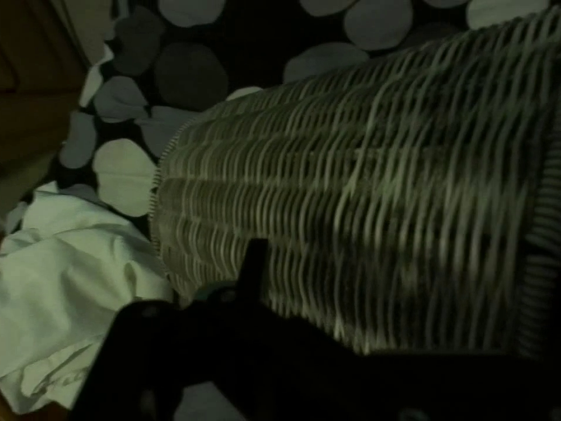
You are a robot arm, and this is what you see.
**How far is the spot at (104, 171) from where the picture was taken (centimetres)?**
About 53.3 centimetres from the camera.

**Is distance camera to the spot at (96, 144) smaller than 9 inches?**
No

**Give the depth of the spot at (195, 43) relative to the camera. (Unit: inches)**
Estimated at 17.0 inches.

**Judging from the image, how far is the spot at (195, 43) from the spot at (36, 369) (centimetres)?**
That's roughly 39.1 centimetres.

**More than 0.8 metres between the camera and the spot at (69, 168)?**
No

